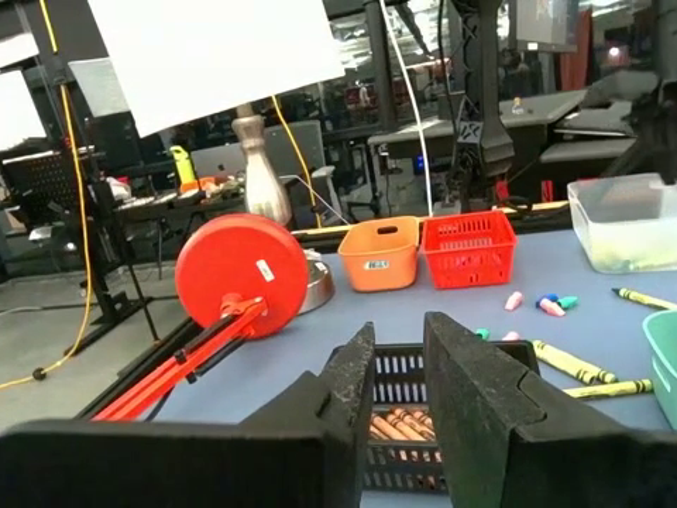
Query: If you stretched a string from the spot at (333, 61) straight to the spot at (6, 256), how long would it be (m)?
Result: roughly 4.221 m
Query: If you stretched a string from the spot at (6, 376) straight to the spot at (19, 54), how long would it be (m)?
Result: roughly 2.151 m
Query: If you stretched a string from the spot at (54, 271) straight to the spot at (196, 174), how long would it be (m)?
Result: roughly 2.225 m
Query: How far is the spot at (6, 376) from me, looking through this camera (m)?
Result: The camera is 2.428 m from the spot at (6, 376).
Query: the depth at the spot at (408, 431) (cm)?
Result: Roughly 33.2 cm.
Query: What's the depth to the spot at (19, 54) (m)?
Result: Somewhere near 3.119 m.
